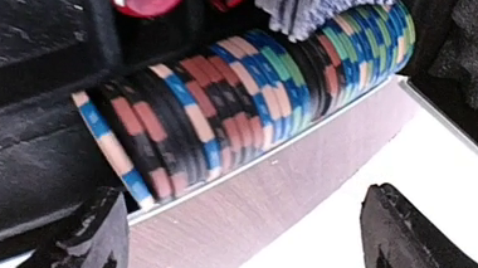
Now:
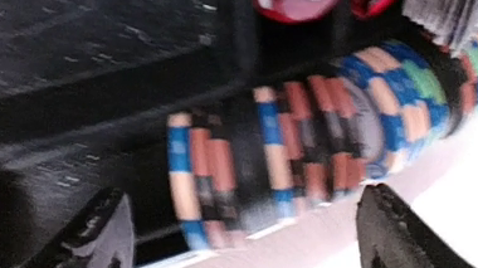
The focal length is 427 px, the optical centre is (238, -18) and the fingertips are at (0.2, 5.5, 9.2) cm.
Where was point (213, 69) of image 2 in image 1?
[84, 61]
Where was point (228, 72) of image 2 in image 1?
[96, 62]
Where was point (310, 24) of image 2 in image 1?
[161, 18]
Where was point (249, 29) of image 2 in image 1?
[107, 25]
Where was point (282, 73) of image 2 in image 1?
[148, 62]
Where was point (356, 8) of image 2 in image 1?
[217, 2]
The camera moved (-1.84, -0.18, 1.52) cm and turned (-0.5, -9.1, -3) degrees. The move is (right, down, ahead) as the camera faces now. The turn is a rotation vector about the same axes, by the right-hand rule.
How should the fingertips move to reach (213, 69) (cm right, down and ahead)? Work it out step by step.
Match in image 1: (84, 61)
Lens distortion: too large to triangulate
Depth ≈ 9.8 cm
Right of the camera = (x - centre x) × depth / focal length = (213 - 238) × 9.8 / 427 = -0.6 cm
Down from the camera = (y - centre y) × depth / focal length = (69 - (-18)) × 9.8 / 427 = 2.0 cm
From the fingertips = (right, down, depth) - fingertips = (-0.6, 2.0, 9.8) - (0.2, 5.5, 9.2) = (-0.8, -3.5, 0.6) cm
Between the fingers? no
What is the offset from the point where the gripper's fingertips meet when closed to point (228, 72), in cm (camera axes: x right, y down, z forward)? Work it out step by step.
Match in image 1: (96, 62)
Lens distortion: too large to triangulate
Depth ≈ 9.7 cm
Right of the camera = (x - centre x) × depth / focal length = (228 - 238) × 9.7 / 427 = -0.2 cm
Down from the camera = (y - centre y) × depth / focal length = (72 - (-18)) × 9.7 / 427 = 2.0 cm
From the fingertips = (right, down, depth) - fingertips = (-0.2, 2.0, 9.7) - (0.2, 5.5, 9.2) = (-0.4, -3.5, 0.5) cm
Between the fingers? no
